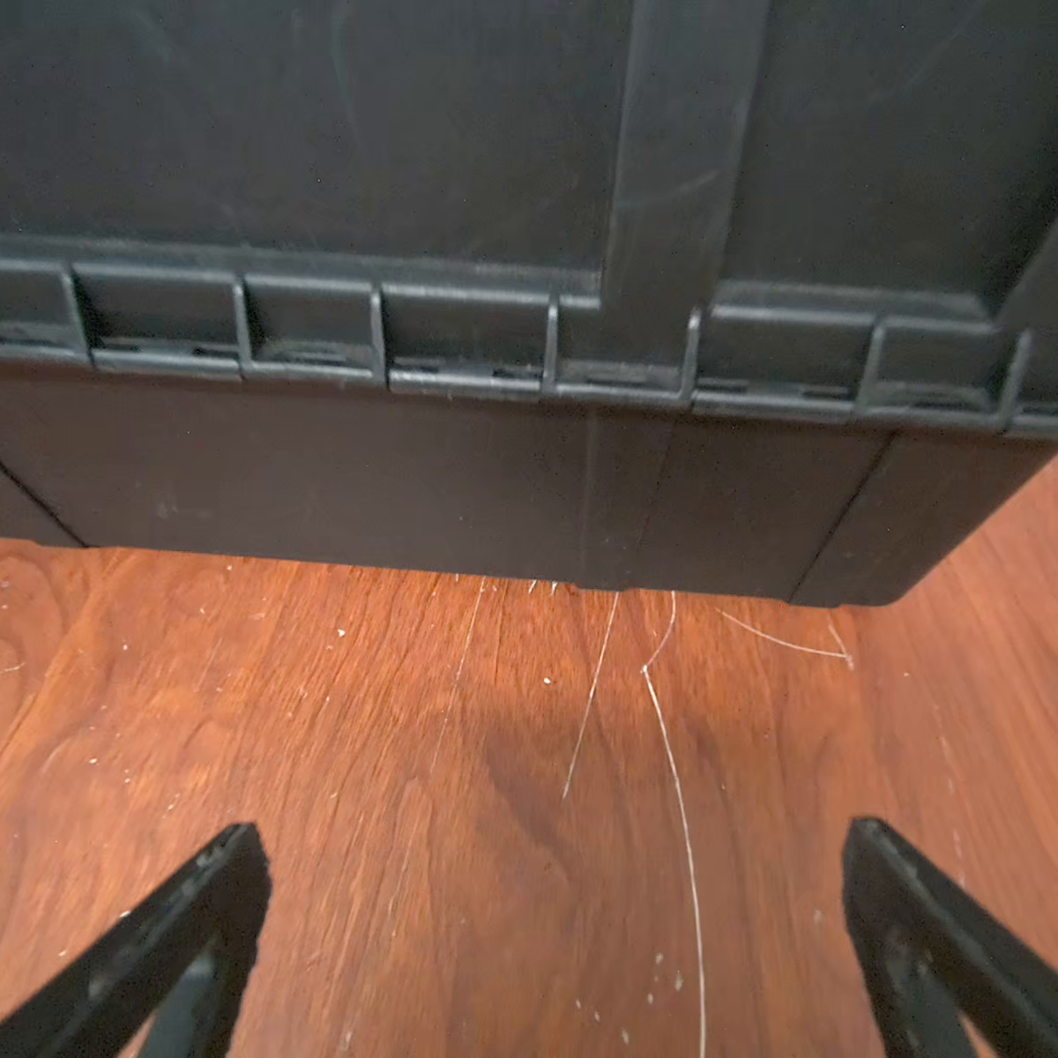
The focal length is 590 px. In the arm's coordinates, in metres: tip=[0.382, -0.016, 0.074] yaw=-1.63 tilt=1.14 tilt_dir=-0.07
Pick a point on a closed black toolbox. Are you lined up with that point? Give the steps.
Closed black toolbox: pixel (473, 274)
Going straight down, the gripper lands at: (550, 913)
Gap right in the picture ≈ -0.017 m
Gap up in the picture ≈ 0.075 m
Picture right, in the arm's axes = (cos(yaw), sin(yaw)) = (cos(-1.63), sin(-1.63)) = (-0.059, -0.998)
Picture up, in the arm's axes = (-sin(yaw), cos(yaw)) = (0.998, -0.059)
Move = gap right · picture right + gap up · picture up = -0.017 · (-0.059, -0.998) + 0.075 · (0.998, -0.059) = (0.076, 0.013) m
Goal = tip + move = (0.382, -0.016) + (0.076, 0.013) = (0.458, -0.003) m
Length of the move = √(0.076² + 0.013²) = 0.077 m
Lined up (within 0.02 m)? 0.077 ≥ 0.02, so no
